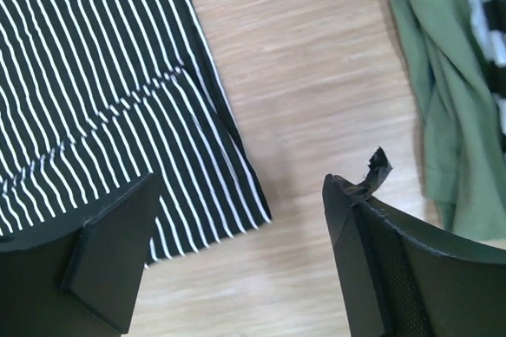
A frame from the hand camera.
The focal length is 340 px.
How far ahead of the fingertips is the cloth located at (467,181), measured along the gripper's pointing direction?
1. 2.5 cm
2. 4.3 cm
1. 2.5 cm
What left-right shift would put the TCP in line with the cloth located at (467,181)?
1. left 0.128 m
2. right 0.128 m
2. right 0.128 m
